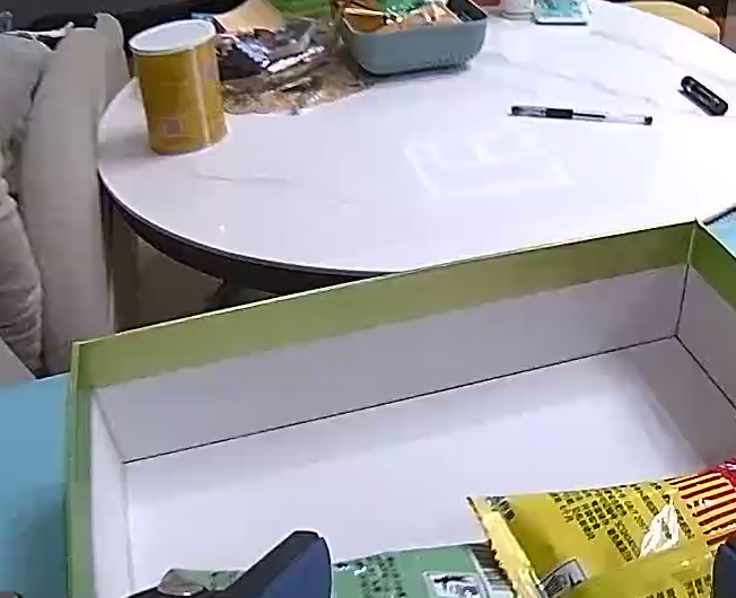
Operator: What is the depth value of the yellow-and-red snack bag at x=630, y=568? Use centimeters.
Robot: 23.7 centimeters
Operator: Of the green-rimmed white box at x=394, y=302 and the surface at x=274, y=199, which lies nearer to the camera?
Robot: the green-rimmed white box at x=394, y=302
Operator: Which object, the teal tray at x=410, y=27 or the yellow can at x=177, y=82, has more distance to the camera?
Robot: the teal tray
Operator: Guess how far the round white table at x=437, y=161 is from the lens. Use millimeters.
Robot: 754 millimeters
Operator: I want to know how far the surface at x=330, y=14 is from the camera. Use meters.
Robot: 0.997 meters
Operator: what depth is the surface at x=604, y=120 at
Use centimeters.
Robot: 80.9 centimeters
